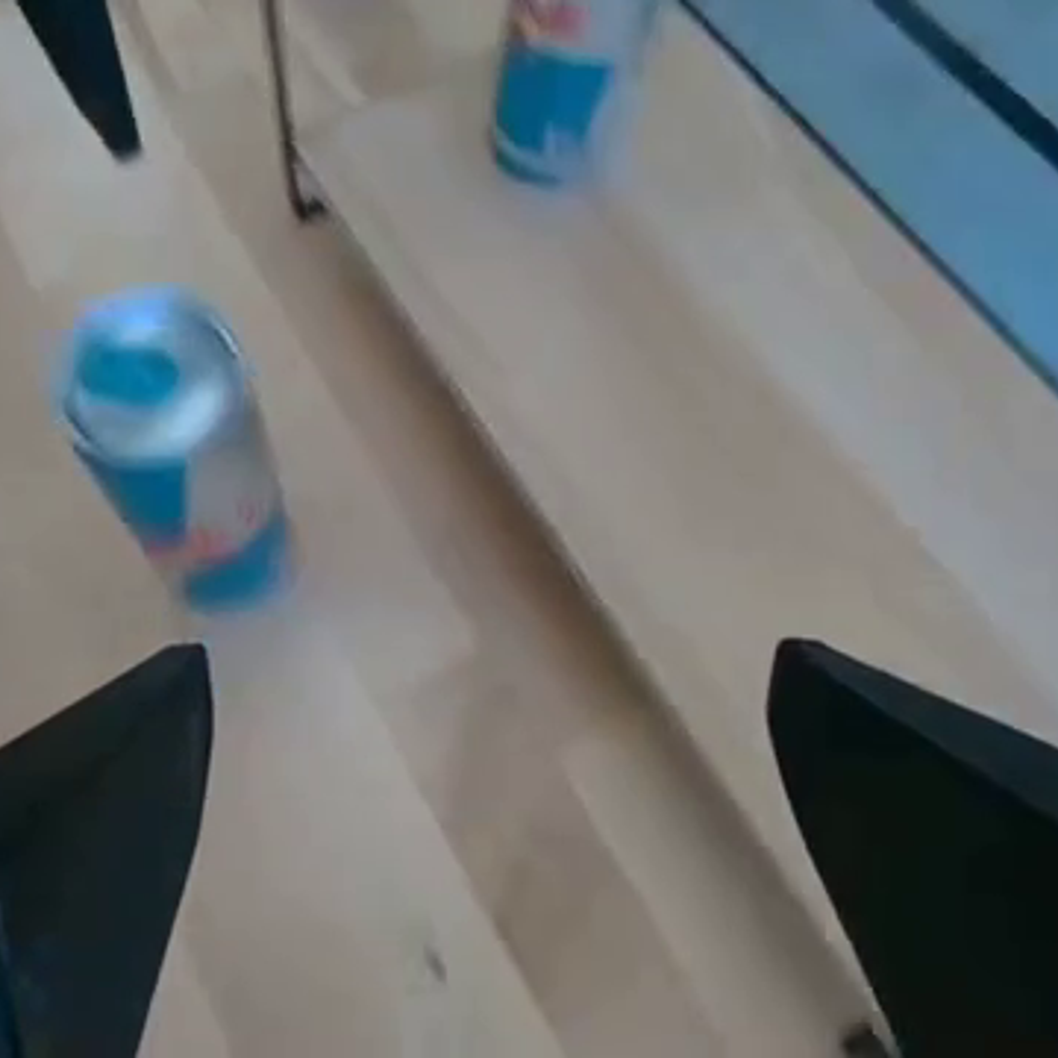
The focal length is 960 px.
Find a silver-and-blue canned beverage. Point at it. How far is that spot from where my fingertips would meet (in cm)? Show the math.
Where the fingertips would meet: at (492, 691), depth ≈ 10.9 cm
Silver-and-blue canned beverage: at (157, 407), depth ≈ 24.3 cm
Ahead = object depth - fingertip depth = 24.3 - 10.9 = 13.4 cm
Right of the fingertips ≈ -7.2 cm
Down from the fingertips ≈ -5.0 cm
Total distance = √(ahead² + right² + down²) = √(13.4² + (-7.2)² + (-5.0)²) = 16.0 cm
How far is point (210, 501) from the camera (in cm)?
27.1
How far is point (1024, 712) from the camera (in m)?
0.31
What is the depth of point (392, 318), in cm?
42.2
